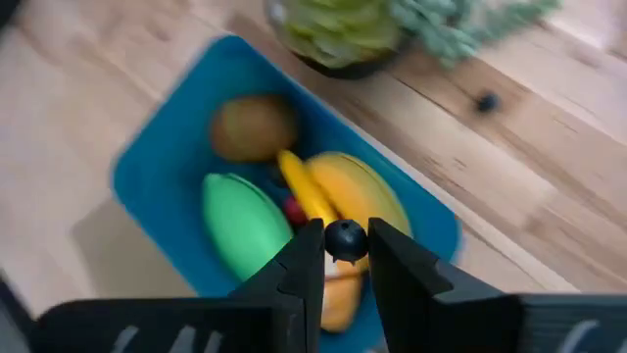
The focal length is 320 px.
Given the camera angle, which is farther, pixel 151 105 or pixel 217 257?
pixel 151 105

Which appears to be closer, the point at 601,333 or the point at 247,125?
the point at 601,333

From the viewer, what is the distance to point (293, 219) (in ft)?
0.708

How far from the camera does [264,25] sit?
0.269 m

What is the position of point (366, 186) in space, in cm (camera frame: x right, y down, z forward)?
(2.9, 0.6, 19.7)

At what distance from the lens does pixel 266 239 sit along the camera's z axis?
0.200 m

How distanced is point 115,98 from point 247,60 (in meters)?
0.174

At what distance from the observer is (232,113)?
0.204 metres

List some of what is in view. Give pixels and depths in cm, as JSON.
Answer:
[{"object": "green pepper", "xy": [241, 227], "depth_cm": 20.1}, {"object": "tupperware", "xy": [168, 156], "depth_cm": 22.1}, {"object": "banana", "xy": [313, 200], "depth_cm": 20.0}, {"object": "brown kiwi", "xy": [253, 125], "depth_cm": 20.1}, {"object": "small dark berry", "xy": [345, 238], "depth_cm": 9.9}]

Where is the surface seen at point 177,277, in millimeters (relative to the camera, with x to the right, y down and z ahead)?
(-118, 82, 261)

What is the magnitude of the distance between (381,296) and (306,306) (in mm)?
34

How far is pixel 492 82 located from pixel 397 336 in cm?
20.4

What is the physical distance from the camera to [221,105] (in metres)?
0.216

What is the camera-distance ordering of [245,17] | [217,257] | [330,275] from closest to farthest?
1. [330,275]
2. [217,257]
3. [245,17]

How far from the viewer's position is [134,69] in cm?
29.5

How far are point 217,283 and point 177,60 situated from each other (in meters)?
0.205

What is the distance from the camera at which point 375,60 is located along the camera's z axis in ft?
0.618

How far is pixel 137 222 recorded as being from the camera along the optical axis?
0.628ft
